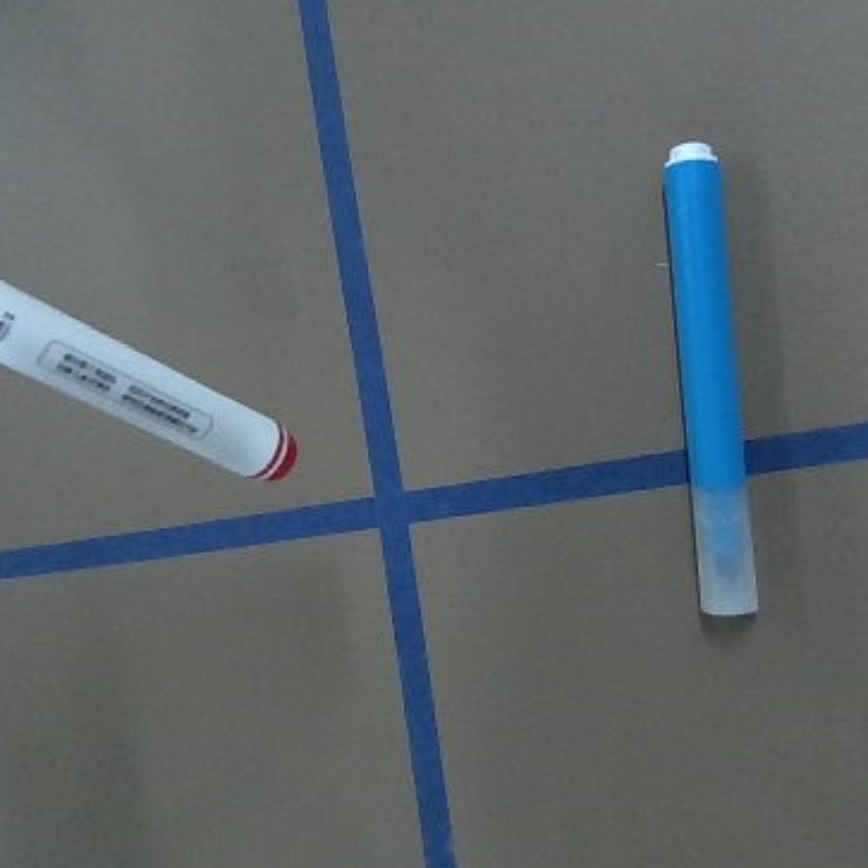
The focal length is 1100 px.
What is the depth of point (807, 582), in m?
0.309
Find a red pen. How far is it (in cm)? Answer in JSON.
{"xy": [72, 362], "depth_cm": 23.1}
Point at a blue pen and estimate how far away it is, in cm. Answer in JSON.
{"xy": [708, 350], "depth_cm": 31.0}
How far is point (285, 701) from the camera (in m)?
0.359
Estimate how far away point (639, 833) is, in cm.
31.9
